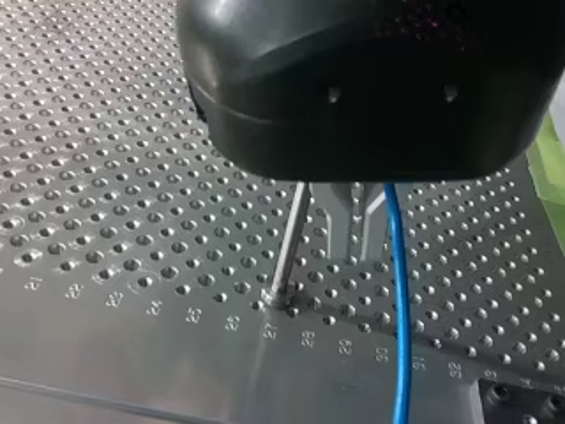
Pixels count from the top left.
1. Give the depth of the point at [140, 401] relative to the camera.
roughly 235 mm
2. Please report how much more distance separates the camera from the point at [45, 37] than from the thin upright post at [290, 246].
roughly 200 mm
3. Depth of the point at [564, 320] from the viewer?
roughly 319 mm
